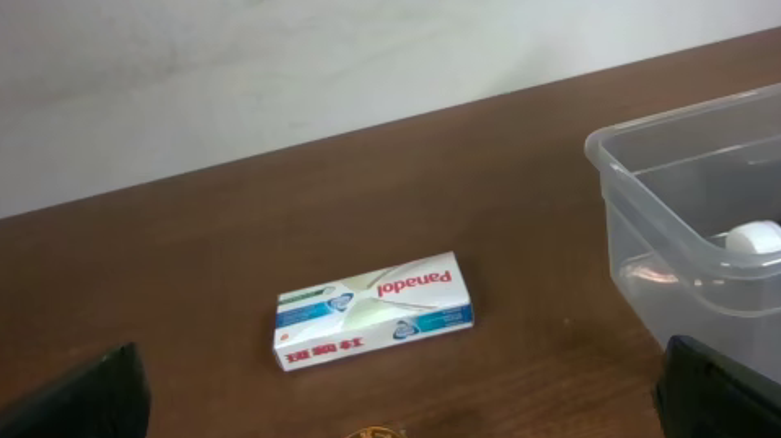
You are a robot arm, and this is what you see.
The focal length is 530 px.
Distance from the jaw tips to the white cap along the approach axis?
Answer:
17.2 centimetres
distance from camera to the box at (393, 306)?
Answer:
32.6 centimetres
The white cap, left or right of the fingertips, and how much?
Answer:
Right: 19.1 centimetres
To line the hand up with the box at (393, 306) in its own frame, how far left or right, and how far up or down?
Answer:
Left: 0.9 centimetres, down: 14.1 centimetres
